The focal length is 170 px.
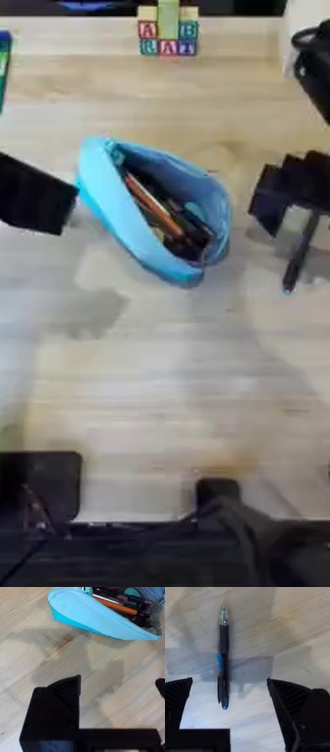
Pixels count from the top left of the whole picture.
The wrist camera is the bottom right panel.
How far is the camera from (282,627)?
203 mm

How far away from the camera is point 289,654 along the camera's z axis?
0.223 meters

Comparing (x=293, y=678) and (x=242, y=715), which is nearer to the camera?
(x=293, y=678)

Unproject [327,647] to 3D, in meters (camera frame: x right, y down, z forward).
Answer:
(0.099, -0.028, 0.224)

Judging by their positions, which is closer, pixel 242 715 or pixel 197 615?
pixel 197 615

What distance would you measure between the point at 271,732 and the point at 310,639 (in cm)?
17.5

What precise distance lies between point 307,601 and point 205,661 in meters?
0.137

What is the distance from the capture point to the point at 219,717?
26.9 cm

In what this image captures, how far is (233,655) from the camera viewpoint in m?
0.214

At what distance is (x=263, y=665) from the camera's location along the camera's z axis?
22.7 cm

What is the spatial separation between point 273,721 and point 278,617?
17.2cm

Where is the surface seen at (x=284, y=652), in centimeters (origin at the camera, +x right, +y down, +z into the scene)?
(4.6, -2.1, 22.1)

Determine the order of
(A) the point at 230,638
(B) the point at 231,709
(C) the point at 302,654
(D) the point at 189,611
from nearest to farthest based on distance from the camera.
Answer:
1. (D) the point at 189,611
2. (A) the point at 230,638
3. (C) the point at 302,654
4. (B) the point at 231,709

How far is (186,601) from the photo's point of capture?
0.572ft

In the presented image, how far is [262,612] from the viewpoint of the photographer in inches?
7.52

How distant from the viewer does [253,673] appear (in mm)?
233

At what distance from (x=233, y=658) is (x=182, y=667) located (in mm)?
69
